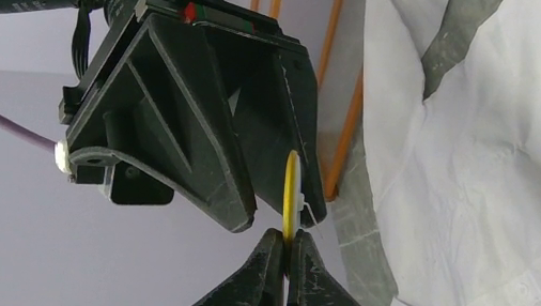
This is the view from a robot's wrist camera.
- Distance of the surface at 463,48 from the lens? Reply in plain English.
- Measured from the camera, the surface at 463,48 is 47.1 centimeters away.
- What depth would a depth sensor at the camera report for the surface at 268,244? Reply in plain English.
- The depth at the surface at 268,244 is 12.3 centimeters.
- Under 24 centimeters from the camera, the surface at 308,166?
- yep
